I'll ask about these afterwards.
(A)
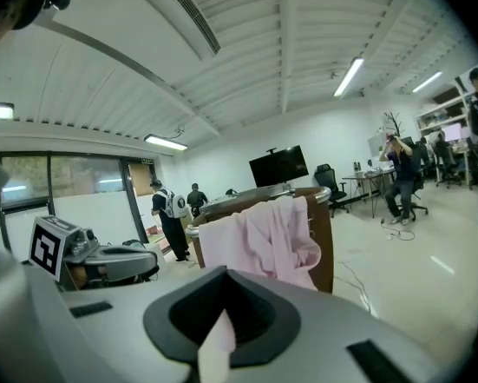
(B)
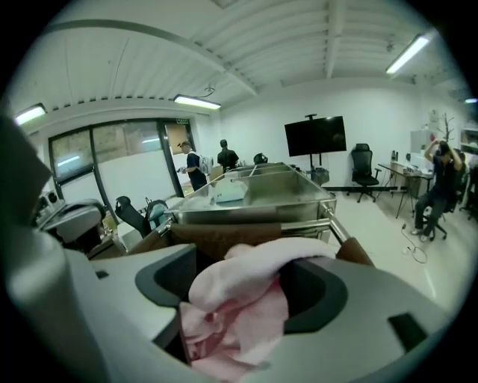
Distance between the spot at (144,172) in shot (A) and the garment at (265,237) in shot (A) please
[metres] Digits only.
3.8
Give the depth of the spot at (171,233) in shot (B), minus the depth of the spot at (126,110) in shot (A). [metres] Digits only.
-1.3
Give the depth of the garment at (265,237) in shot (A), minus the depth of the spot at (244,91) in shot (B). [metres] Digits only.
-2.2
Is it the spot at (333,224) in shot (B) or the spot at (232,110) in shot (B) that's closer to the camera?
spot at (333,224) in shot (B)
